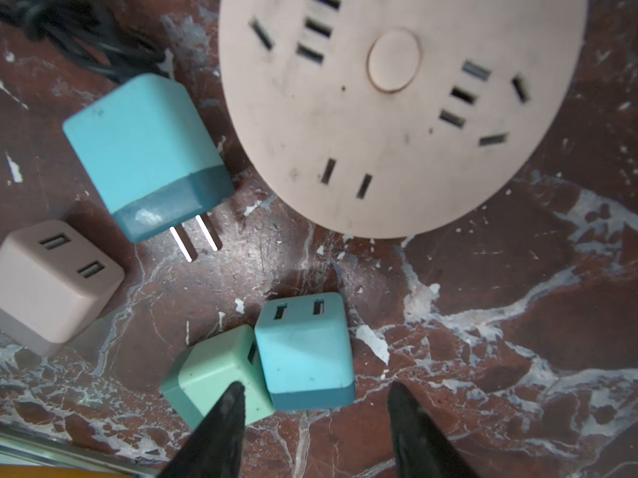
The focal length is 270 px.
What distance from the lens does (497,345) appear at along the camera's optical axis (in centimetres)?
14.4

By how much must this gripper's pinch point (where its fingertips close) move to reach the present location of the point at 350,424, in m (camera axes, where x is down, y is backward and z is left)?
(0.056, -0.072, -0.021)

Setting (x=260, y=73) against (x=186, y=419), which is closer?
(x=260, y=73)

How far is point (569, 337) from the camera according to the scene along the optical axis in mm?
140

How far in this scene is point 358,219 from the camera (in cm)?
9.3

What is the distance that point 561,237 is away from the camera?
123 mm

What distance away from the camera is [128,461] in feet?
0.618

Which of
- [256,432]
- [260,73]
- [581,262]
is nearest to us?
[260,73]

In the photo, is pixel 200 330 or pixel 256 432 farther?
pixel 256 432

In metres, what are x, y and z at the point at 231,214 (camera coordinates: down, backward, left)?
(-0.011, -0.125, 0.041)

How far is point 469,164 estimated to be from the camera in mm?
86

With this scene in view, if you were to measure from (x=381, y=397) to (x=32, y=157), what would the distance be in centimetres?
21.0

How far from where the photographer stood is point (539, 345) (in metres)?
0.143

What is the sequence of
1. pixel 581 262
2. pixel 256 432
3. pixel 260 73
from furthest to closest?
pixel 256 432
pixel 581 262
pixel 260 73

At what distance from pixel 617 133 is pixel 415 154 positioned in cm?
9.1

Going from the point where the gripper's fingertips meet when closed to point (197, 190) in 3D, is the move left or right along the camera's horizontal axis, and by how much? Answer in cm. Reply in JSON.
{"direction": "left", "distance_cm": 4.2}

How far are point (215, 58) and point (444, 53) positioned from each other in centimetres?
8.2

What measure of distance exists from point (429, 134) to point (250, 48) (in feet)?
0.191

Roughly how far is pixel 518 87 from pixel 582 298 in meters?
0.111

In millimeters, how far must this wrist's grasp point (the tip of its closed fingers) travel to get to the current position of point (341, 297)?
44

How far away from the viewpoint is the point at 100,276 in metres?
0.123

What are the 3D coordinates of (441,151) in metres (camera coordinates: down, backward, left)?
(-0.025, -0.085, -0.038)

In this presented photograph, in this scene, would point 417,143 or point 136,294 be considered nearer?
point 417,143

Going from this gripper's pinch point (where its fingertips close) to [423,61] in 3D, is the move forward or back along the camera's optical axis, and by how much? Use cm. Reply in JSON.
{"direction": "back", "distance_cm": 1.8}

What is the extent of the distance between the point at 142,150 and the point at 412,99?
0.089m

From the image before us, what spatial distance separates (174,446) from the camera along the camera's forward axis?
7.13 inches

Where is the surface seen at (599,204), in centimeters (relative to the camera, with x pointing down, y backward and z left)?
(-1.4, -11.7, -12.0)
